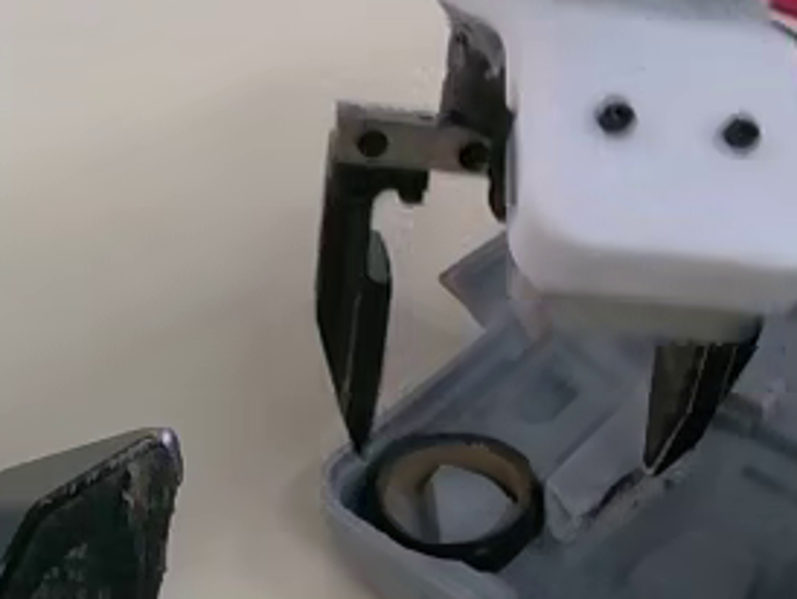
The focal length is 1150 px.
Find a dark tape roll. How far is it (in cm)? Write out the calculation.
Pixel: (405, 463)
Edges: (369, 472), (542, 520)
Size in the image = sqrt((542 - 369)^2 + (520 - 472)^2) = 180 px
Physical size: about 4.5 cm
Depth = focal length * physical size / size in the image = 1150 * 4.5 / 180 = 28.8 cm
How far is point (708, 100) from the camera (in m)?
0.162
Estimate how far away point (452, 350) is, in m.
0.347
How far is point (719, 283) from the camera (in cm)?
15.0
